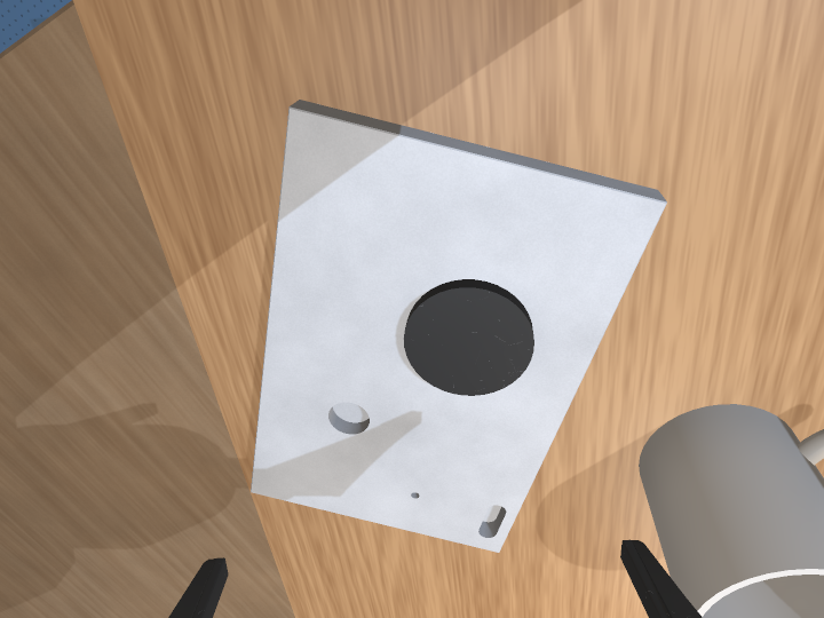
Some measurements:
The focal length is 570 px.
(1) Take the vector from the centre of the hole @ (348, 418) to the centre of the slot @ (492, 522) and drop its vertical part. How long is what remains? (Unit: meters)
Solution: Approx. 0.10 metres.
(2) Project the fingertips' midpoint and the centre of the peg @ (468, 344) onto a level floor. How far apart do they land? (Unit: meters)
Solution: Approx. 0.01 metres.
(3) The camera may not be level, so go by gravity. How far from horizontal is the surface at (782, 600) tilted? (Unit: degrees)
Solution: Approx. 90°.
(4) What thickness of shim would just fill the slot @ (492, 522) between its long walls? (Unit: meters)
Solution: Approx. 0.01 metres.
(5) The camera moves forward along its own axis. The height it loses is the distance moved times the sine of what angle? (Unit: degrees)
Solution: Approx. 59°.
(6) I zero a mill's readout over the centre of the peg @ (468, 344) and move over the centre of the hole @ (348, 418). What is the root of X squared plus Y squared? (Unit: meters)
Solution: Approx. 0.08 metres.
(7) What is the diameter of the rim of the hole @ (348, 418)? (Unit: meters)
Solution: Approx. 0.02 metres.
